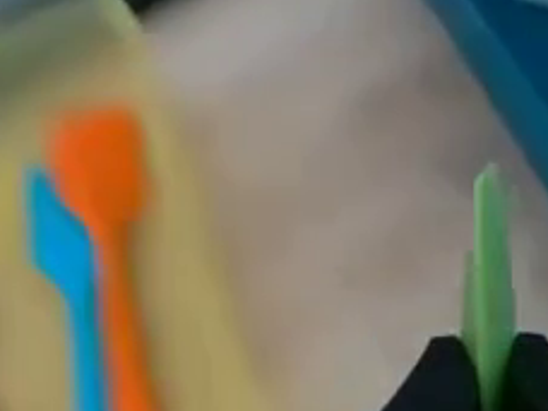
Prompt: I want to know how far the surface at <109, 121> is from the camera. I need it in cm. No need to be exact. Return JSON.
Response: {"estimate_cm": 38}

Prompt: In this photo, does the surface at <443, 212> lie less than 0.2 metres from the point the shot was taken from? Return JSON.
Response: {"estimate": false}

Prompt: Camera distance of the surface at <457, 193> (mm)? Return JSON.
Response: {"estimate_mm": 325}

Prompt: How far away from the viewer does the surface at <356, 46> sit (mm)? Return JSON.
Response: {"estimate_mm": 377}

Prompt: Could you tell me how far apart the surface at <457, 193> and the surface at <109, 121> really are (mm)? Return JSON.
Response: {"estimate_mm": 164}

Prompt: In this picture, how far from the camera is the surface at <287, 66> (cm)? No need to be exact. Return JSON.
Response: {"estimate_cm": 38}

